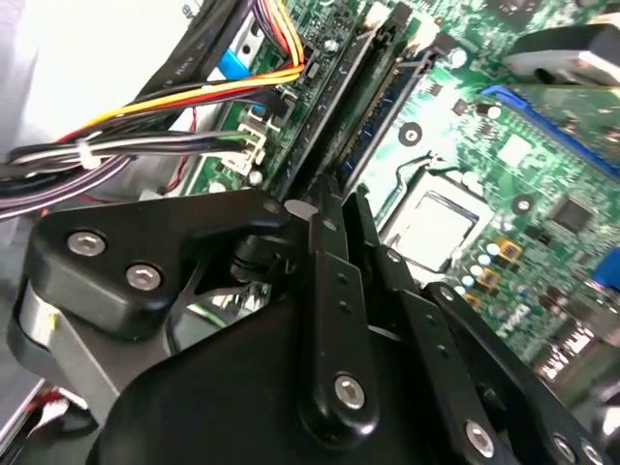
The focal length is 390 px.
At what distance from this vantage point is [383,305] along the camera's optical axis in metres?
0.107

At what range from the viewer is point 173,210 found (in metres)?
0.094

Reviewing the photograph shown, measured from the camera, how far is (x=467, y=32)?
0.554 ft

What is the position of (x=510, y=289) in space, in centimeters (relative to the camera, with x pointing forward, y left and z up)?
(22.5, -11.9, -3.5)

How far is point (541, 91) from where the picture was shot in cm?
14.7

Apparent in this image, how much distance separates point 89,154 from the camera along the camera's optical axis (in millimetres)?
121

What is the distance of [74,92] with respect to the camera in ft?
0.594

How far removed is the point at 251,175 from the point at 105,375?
0.395ft

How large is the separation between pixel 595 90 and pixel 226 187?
0.476 ft

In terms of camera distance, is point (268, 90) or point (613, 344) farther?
point (613, 344)

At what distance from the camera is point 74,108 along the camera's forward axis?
0.184 meters

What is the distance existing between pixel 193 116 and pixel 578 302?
24.1cm

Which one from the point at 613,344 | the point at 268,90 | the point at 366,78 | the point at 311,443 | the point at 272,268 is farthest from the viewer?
the point at 613,344

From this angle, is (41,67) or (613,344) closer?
(41,67)

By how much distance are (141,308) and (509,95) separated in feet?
0.555

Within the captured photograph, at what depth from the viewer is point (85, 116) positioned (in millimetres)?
185

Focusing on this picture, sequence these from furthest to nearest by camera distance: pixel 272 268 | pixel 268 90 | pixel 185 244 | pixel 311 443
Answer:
pixel 268 90 → pixel 272 268 → pixel 185 244 → pixel 311 443

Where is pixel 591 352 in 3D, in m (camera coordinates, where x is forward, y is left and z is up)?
(0.233, -0.174, -0.076)

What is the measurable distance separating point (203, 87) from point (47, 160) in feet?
0.176

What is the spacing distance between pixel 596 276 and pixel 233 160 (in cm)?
21.9

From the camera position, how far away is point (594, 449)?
8.3 centimetres

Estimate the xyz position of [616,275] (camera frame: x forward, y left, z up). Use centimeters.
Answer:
(21.6, -17.5, -2.6)

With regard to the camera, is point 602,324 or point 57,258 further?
point 602,324
